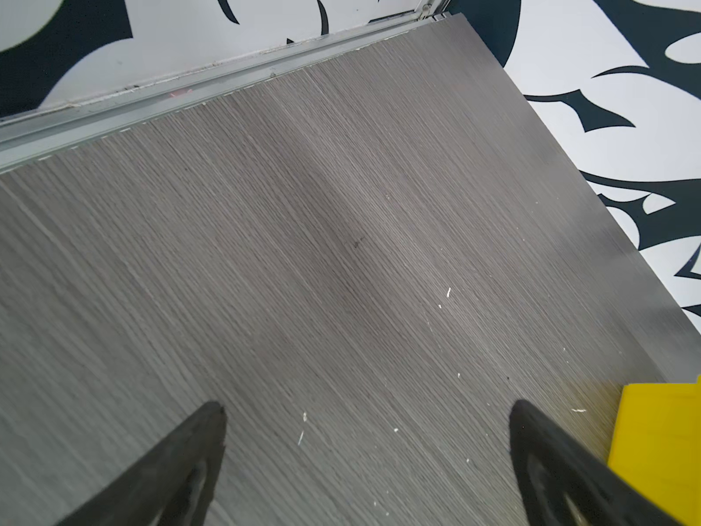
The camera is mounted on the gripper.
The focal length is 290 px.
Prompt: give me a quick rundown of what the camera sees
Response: A mostly bare grey-brown surface with a fine streaky grain and a few small pale scraps or specks scattered on it. White panels with dark curvy shapes border it at the top and right, with a pale rail along the top-left edge. Two dark gripper fingers poke in from the bottom, and part of a yellow object shows at the lower right.

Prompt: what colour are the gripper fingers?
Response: Black or dark grey.

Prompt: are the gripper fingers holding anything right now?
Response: No, nothing between them.

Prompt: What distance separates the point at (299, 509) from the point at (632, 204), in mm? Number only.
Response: 631

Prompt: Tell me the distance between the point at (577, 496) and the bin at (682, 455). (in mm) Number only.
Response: 328

